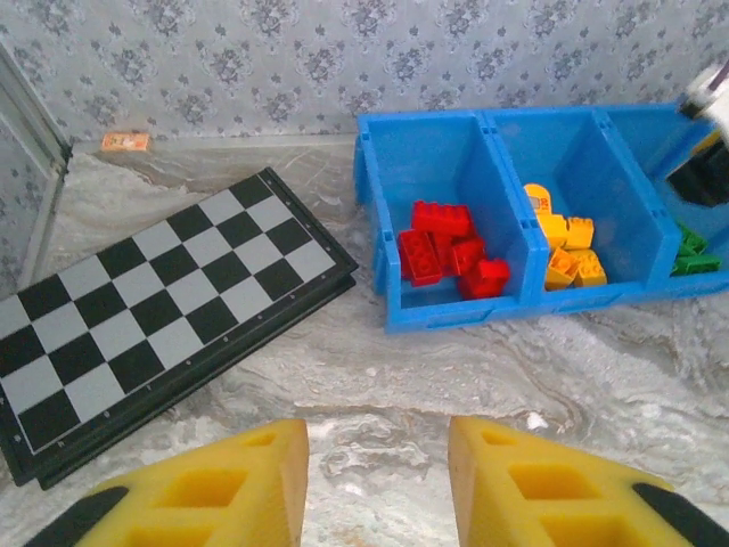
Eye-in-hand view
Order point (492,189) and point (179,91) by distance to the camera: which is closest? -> point (492,189)
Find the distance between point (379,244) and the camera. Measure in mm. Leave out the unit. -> 446
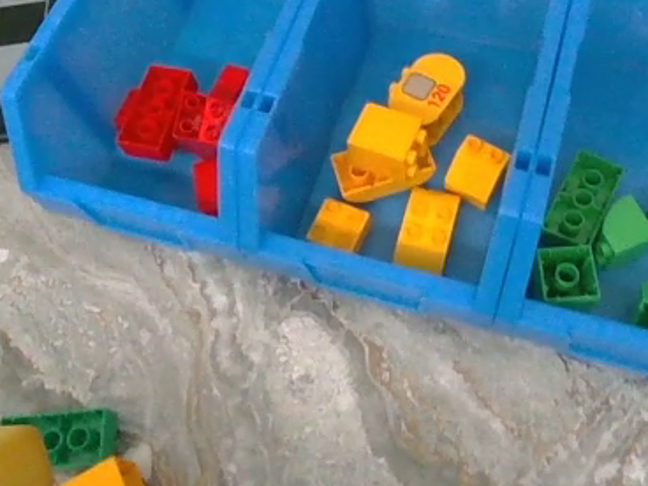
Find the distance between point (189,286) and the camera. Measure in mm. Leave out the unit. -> 467
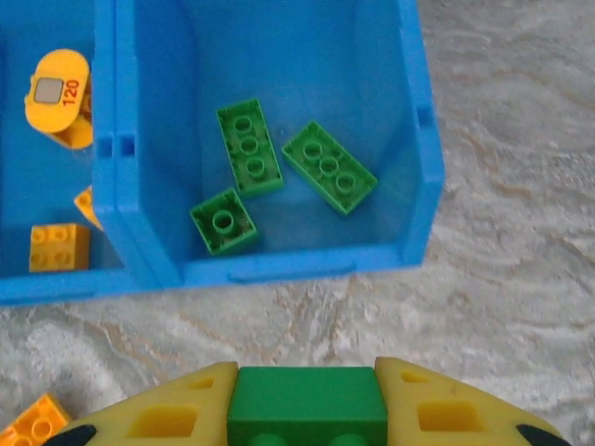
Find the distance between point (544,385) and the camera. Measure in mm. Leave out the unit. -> 267
